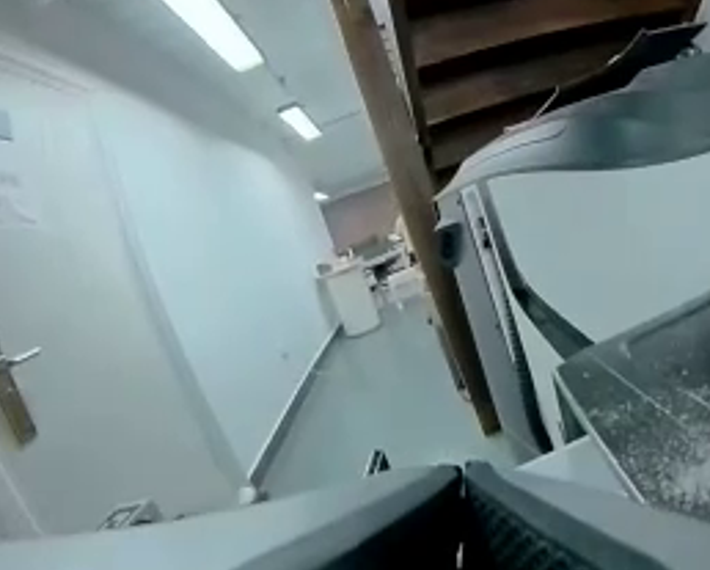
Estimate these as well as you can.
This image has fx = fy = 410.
The camera depth at point 125,262 is 5.9 feet.
As for point 301,34 and point 116,194, the farther away is point 301,34.
Of the two, point 364,70 and point 229,224, the farther is point 229,224.
Looking at point 183,419 and point 331,202, what sits nearer the lens is point 183,419.
The 3D distance between point 183,419 and point 229,224 comes to 5.3 feet.
